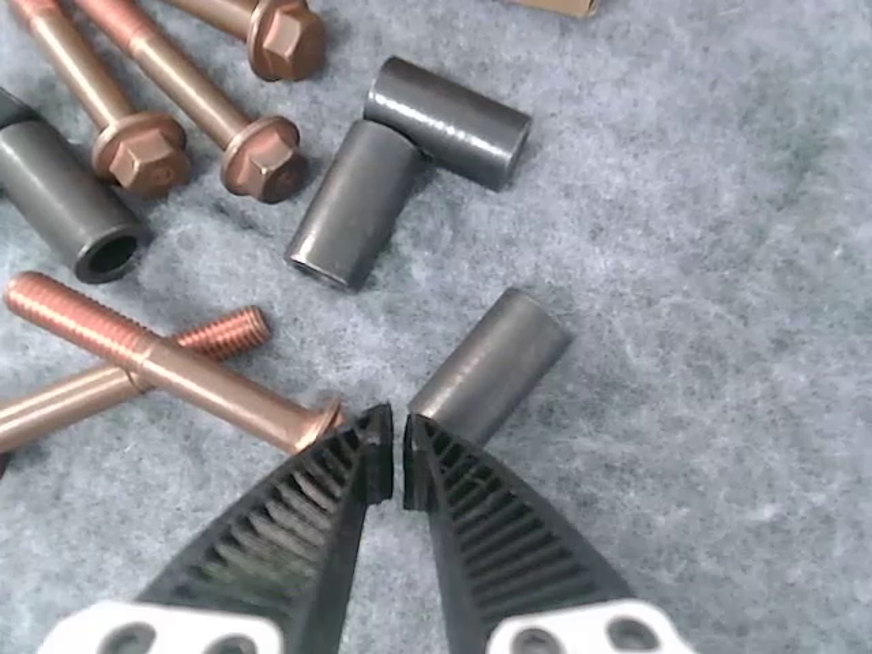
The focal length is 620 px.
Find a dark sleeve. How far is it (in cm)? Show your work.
Location: (491, 365)
Edge pixels: (459, 345), (523, 399)
Size in the image = √((523 − 459)² + (399 − 345)²) = 84 px
Actual size ≈ 1.8 cm
Distance from the camera = focal length × actual size ÷ size in the image = 620 × 1.8 ÷ 84 = 13.3 cm
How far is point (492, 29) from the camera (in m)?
0.15
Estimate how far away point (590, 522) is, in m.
0.14
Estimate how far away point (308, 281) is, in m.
0.15
